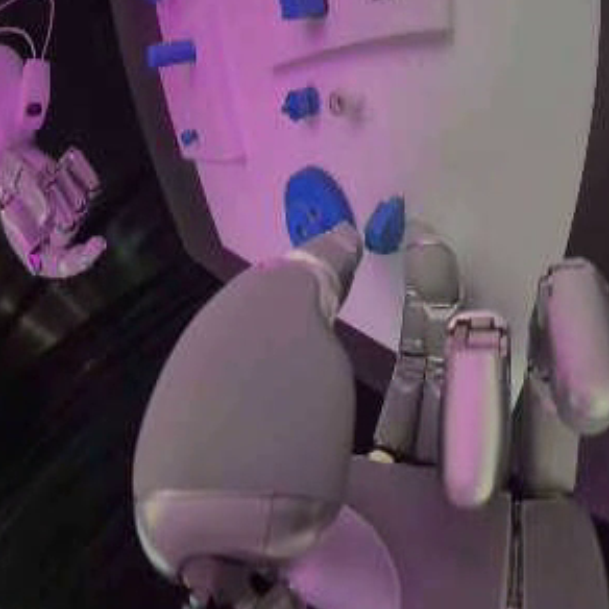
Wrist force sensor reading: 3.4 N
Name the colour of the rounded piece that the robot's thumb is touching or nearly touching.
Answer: Blue
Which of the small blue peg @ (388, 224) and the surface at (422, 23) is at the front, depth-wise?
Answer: The surface at (422, 23).
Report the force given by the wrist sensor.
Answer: 3.4 N
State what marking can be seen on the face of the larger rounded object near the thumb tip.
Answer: Small dark holes or spots
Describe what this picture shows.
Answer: A grey robotic hand reaches over a pale table with several small blue pieces on it, while another robotic hand is visible at the left under pinkish light.
